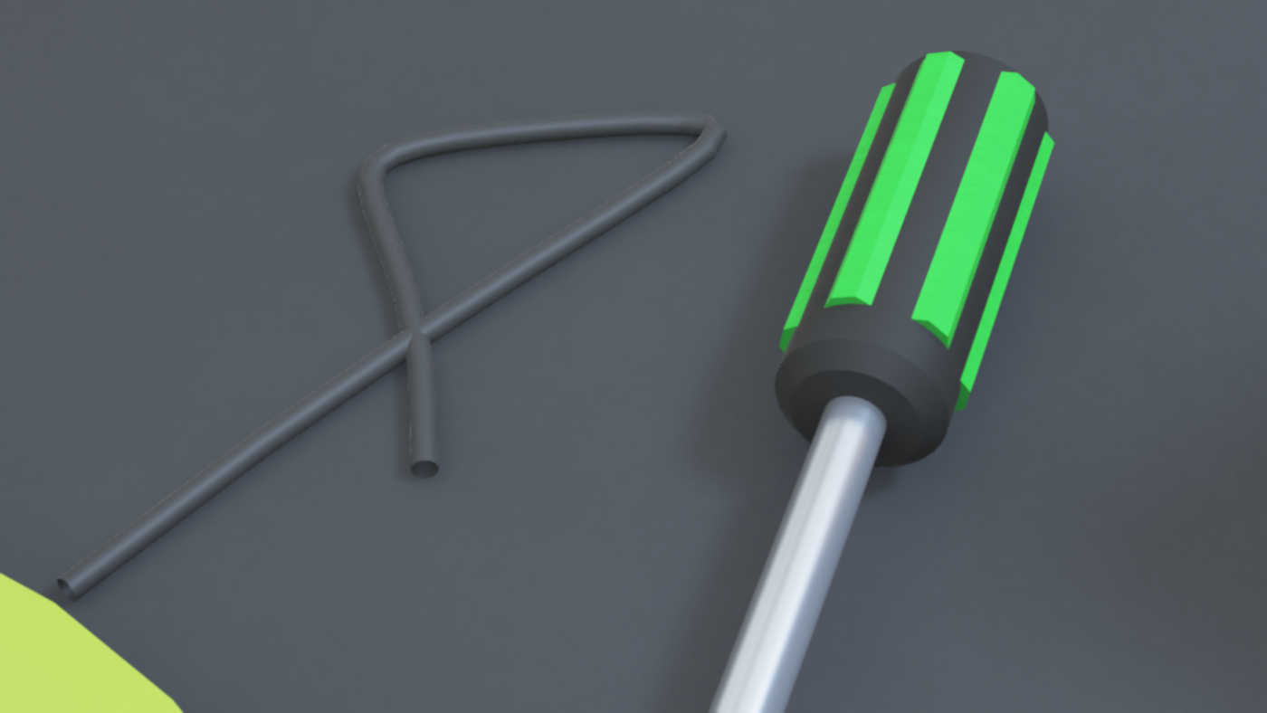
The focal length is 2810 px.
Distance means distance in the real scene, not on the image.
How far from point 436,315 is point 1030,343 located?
87 millimetres

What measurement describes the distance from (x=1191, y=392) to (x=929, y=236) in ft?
0.15

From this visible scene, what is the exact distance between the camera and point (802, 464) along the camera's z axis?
398 mm

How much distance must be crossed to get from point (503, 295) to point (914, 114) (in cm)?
6.6

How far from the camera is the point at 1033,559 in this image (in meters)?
0.39

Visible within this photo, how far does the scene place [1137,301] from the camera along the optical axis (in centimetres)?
42.1

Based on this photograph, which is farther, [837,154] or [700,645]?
[837,154]

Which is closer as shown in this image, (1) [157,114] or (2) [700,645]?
(2) [700,645]

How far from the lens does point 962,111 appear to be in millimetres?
412

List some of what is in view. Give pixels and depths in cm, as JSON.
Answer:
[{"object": "screwdriver", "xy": [890, 326], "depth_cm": 38.1}]

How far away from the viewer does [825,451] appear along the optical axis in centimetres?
37.6

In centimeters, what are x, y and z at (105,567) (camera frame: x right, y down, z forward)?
(-7.1, 2.9, 38.0)

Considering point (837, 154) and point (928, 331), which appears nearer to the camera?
point (928, 331)

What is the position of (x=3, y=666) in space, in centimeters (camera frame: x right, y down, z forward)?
(-8.0, 3.9, 35.5)

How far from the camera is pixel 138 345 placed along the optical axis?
16.28 inches

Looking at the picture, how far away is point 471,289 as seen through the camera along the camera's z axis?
1.367 ft

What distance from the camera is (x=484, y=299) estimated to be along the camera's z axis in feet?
1.36

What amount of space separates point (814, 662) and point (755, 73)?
0.12m
